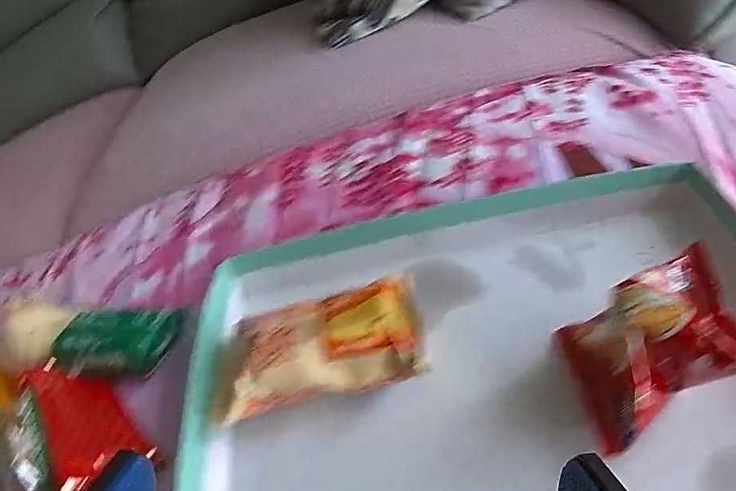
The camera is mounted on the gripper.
If I stand where the camera is, which way do I move my hand to go from the orange-and-cream packet located at <354, 340> to the red packet located at <86, 423>, right or left? Left
To find the green packet located at <99, 340> in a copy of this photo rotated 180 degrees, should you look on the right or left? Right
Which direction, right or left, would the orange-and-cream packet located at <354, 340> need to go to end up on the other side of the green packet located at <99, 340> as seen by the camera? Left
